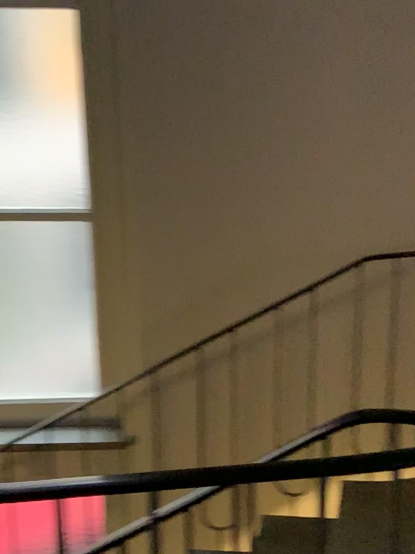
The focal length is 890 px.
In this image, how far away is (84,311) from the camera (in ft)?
13.3

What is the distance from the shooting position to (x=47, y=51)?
12.5 feet

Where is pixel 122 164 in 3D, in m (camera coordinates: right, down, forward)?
(-0.34, -0.46, 3.69)

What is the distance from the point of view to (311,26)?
353 centimetres

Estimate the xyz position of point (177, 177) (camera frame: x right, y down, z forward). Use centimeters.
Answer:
(-12, -41, 367)

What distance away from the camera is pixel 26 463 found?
13.1 ft

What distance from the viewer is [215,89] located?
11.8ft

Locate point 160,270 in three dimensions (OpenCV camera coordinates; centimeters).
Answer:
(-20, -3, 376)

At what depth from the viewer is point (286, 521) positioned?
3404 millimetres

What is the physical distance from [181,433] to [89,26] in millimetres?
1756

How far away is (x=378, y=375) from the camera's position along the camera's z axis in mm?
3812

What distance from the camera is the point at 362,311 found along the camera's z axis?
149 inches

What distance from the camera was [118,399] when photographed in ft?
12.9
